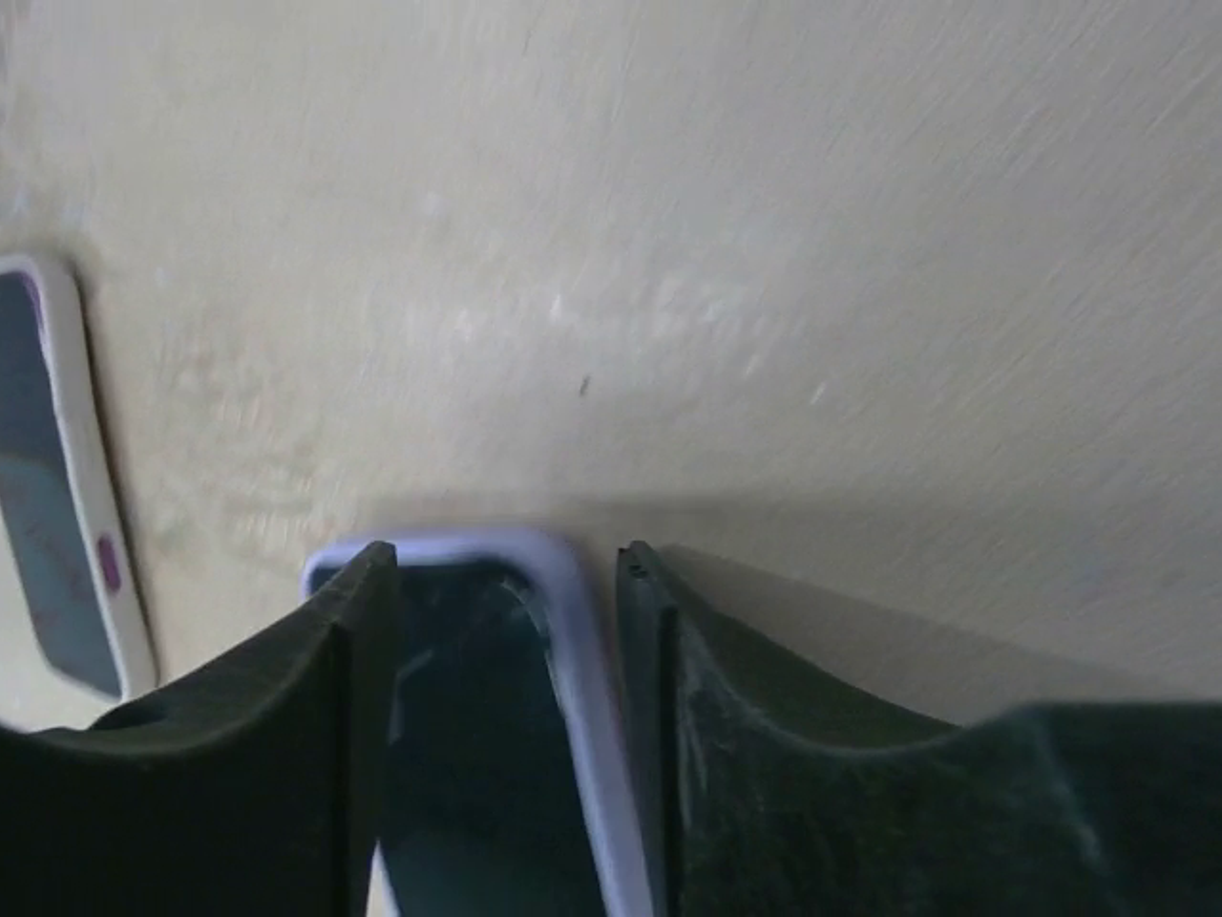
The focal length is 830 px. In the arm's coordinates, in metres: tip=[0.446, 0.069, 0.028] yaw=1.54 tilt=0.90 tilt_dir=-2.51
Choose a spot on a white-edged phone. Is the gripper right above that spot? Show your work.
White-edged phone: pixel (12, 295)
Spot straight below the gripper: (521, 552)
Error right in the picture ≈ -0.194 m
Error up in the picture ≈ 0.045 m
Picture right, in the arm's axes = (cos(yaw), sin(yaw)) = (cos(1.54), sin(1.54)) = (0.031, 1.000)
Picture up, in the arm's axes = (-sin(yaw), cos(yaw)) = (-1.000, 0.031)
Move = error right × picture right + error up × picture up = -0.194 × (0.031, 1.000) + 0.045 × (-1.000, 0.031) = (-0.051, -0.193) m
New position = tip + move = (0.446, 0.069) + (-0.051, -0.193) = (0.395, -0.124) m
Length of the move = √((-0.051)² + (-0.193)²) = 0.200 m
Lined up (within 0.02 m)? 0.200 ≥ 0.02, so no
